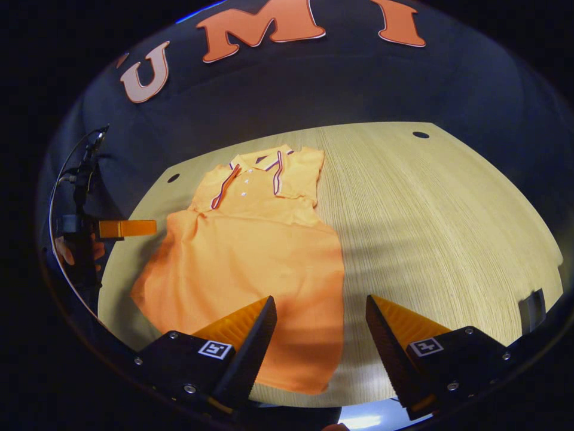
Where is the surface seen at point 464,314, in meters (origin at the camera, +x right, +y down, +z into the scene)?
(0.203, 0.135, 0.122)

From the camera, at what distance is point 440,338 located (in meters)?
0.050

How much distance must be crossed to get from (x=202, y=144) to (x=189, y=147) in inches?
2.58

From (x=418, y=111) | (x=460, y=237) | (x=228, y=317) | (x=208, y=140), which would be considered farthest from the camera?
(x=208, y=140)

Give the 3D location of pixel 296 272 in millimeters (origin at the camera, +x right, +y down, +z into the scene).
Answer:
(10, 81, 232)

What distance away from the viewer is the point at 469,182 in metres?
0.257

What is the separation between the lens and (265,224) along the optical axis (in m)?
0.303

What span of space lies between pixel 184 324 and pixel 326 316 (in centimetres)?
20.1

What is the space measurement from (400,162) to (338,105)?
0.321 metres

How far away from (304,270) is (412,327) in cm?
16.5

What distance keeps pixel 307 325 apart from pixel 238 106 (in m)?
0.658

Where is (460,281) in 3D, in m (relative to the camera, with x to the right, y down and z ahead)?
(0.213, 0.095, 0.154)

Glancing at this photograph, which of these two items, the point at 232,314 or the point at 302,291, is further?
the point at 302,291

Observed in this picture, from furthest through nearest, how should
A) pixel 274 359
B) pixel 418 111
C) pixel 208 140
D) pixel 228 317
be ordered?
pixel 208 140 > pixel 418 111 > pixel 274 359 > pixel 228 317

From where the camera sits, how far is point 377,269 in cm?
21.0

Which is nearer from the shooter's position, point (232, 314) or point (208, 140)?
point (232, 314)

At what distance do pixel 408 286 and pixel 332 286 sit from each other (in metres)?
0.093

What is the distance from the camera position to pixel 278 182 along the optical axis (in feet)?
1.176

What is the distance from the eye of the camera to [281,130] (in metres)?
0.607

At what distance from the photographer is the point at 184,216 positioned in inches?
13.98

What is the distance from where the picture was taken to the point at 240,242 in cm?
28.9

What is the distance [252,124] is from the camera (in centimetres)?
58.3

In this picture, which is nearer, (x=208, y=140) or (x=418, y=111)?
(x=418, y=111)
